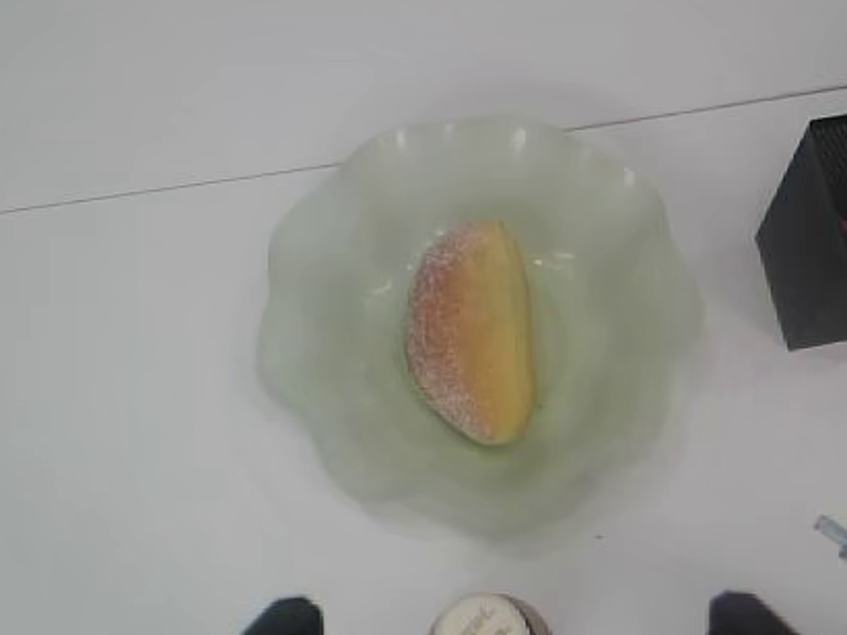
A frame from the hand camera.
Whats the length of the bread
Round it.
about 0.11 meters

What's the minimum gripper opening that fits around the wavy green plate @ [619, 306]? Round it.
about 0.21 meters

From this photo, how wide is the bread? Round it.
about 0.06 meters

From this vantage point, how far off is the wavy green plate @ [619, 306]? Round it.
about 0.54 meters

